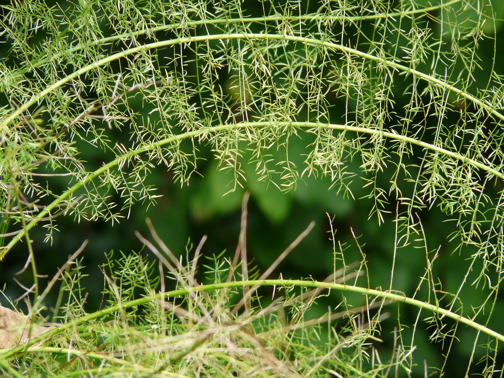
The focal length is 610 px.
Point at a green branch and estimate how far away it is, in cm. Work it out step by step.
Pixel: (236, 125)
Opposite edges: (0, 252), (497, 171)
Size in pixels = √((497 - 0)² + (252 - 171)²) = 504 px
Actual size ≈ 42.4 cm
Distance = focal length · actual size / size in pixels = 610 · 42.4 / 504 = 51.3 cm
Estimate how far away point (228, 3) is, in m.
0.541
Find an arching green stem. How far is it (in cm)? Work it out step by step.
Pixel: (247, 36)
Opposite edges: (3, 121), (490, 107)
Size in pixels = √((490 - 3)² + (121 - 107)²) = 487 px
Actual size ≈ 40.6 cm
Distance = focal length · actual size / size in pixels = 610 · 40.6 / 487 = 50.9 cm
